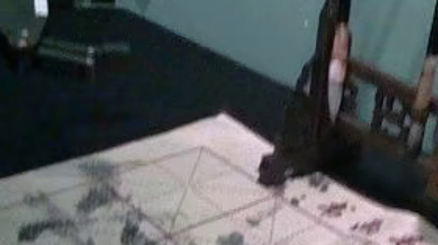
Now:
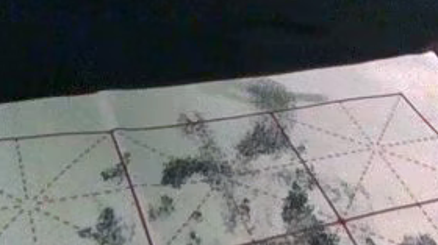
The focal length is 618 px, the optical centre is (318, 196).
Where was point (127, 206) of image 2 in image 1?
out of view
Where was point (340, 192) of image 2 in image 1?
[164, 219]
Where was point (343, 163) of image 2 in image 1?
[163, 200]
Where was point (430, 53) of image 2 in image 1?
[220, 115]
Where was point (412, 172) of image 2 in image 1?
[218, 195]
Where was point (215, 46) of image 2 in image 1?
[44, 142]
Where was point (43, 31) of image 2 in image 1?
out of view
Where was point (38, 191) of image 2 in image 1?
out of view
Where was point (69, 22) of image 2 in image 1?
out of view
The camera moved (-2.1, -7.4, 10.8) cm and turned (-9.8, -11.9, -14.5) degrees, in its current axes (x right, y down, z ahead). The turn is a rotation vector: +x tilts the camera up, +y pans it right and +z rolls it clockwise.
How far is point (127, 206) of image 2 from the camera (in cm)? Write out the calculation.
In image 1: out of view, so can't triangulate
Estimated depth ≈ 30.8 cm
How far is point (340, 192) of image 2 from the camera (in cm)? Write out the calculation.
In image 1: (164, 219)
Lens distortion: small
With the camera's turn undone = (164, 219) rotated by (9.8, 11.9, 14.5) degrees = (306, 92)
Parallax in y = 92 − 192 = -100 px
Pixels from centre = 92 − 196 = -104 px
Depth = (focal length × move down − pixels from centre × move ahead) / parallax = (618 × (-7.4) − (-104) × 10.8) / (-100) = (-4573.2 − (-1123.2)) / (-100) = -3450 / (-100) = 34.5 cm
